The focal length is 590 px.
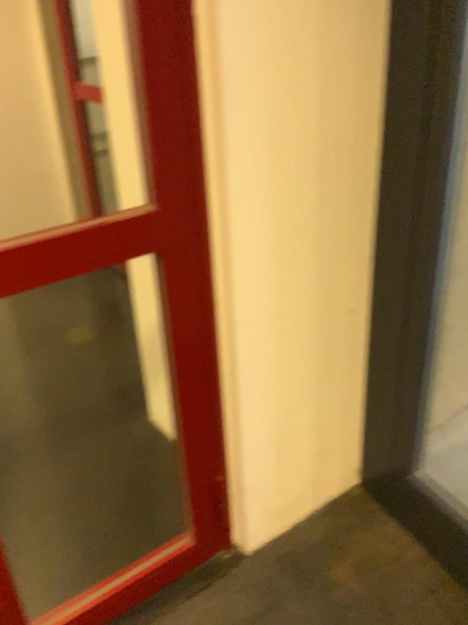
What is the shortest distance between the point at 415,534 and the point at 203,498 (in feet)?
2.07

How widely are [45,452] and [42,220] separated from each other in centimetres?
202

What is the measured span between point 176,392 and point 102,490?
0.77 meters

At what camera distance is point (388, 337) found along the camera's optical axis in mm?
1652

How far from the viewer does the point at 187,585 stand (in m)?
1.71

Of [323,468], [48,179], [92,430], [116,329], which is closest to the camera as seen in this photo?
[323,468]

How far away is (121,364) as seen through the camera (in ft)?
8.97

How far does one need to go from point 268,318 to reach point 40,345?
178 cm

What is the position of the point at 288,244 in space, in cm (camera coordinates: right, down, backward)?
(13, -16, -141)

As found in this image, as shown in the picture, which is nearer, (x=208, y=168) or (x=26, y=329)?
(x=208, y=168)

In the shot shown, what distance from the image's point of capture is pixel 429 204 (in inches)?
58.5

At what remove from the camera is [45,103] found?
11.5ft

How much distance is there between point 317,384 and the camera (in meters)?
1.67

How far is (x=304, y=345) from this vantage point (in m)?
1.54

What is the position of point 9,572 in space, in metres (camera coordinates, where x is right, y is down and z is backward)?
(-0.65, 0.76, -1.73)

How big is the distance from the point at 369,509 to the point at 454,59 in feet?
4.48

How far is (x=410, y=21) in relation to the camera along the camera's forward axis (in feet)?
4.04

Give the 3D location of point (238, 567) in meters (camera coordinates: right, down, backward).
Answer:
(0.01, 0.75, -1.76)

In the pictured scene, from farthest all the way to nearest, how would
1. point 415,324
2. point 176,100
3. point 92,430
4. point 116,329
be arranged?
point 116,329, point 92,430, point 415,324, point 176,100

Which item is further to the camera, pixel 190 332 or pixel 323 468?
pixel 323 468

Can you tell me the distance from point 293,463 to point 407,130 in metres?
0.97

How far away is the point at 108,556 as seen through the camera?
1784mm

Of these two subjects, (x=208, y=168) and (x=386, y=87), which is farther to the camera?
(x=386, y=87)
